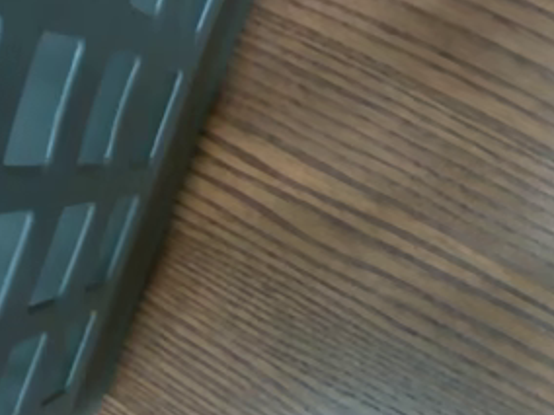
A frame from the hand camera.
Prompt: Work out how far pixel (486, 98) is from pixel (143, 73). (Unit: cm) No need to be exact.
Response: 10 centimetres

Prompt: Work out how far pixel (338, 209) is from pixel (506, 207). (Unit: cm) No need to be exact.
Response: 6 centimetres

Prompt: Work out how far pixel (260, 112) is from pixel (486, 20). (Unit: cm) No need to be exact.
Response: 8 centimetres

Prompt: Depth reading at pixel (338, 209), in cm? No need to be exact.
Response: 22 centimetres

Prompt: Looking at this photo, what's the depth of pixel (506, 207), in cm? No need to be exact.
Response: 20 centimetres

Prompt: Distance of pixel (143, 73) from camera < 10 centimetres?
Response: no

